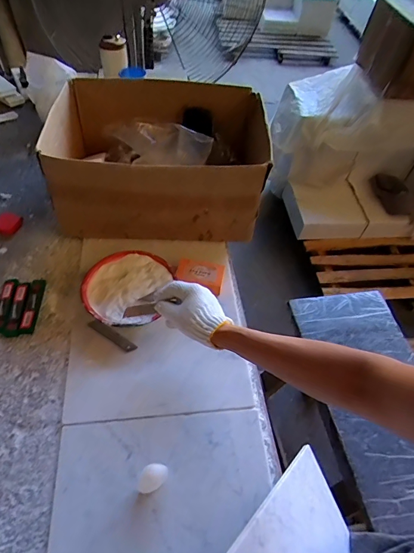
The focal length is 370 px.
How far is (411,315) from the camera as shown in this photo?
61.26 inches

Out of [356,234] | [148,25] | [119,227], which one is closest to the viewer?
[119,227]

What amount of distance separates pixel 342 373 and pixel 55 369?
462 millimetres

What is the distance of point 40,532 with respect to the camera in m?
0.487

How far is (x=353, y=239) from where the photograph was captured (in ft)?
5.369

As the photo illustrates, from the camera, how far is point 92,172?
640 millimetres

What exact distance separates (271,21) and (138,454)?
106.85 inches

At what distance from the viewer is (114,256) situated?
0.703m

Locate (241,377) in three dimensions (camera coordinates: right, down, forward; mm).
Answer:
(59, 172, 626)

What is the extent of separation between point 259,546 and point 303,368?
0.210 metres

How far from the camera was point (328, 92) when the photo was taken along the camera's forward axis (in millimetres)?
1494

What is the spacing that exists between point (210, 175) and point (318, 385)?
38.3 centimetres

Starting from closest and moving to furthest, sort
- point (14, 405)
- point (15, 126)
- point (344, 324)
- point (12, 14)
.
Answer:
point (14, 405), point (344, 324), point (15, 126), point (12, 14)

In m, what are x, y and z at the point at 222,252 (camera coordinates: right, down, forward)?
(0.033, -0.051, 0.792)

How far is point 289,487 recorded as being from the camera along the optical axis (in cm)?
53.4

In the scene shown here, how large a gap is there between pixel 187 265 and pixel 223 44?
184.8 cm

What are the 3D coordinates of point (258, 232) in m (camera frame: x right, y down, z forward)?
(0.229, -0.197, 1.648)

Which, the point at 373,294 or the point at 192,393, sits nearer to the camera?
the point at 192,393

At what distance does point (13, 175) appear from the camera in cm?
92.5

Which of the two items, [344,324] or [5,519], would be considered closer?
[5,519]

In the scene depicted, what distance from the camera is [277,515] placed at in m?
0.477

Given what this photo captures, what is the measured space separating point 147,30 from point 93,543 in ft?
5.124

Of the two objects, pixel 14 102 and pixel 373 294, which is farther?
pixel 14 102
